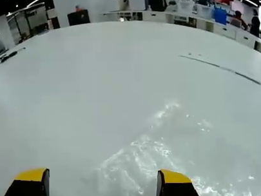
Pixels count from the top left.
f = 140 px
Give the 3D distance separating the spot at pixel (54, 17) and the white table @ (89, 69).
2802 mm

What's the depth to the spot at pixel (28, 121)?
188 mm

Could you work out the distance between the spot at pixel (180, 130) and the spot at pixel (87, 107)?
147 mm

Which sits further from the lens, the spot at pixel (180, 130) or the white table @ (89, 69)?
the white table @ (89, 69)

